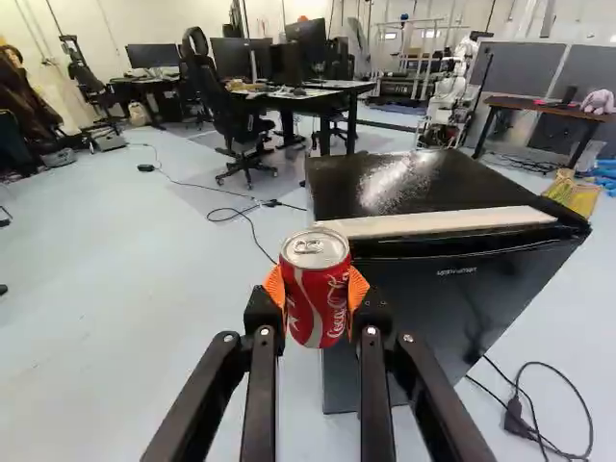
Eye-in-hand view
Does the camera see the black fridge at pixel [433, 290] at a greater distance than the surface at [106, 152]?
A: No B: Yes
A: No
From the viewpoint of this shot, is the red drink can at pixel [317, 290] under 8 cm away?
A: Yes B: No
B: No
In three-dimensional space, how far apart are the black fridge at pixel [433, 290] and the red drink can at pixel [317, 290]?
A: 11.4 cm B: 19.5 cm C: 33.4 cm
C: 33.4 cm
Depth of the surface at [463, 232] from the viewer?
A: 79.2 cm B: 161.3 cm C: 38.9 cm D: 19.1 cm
C: 38.9 cm
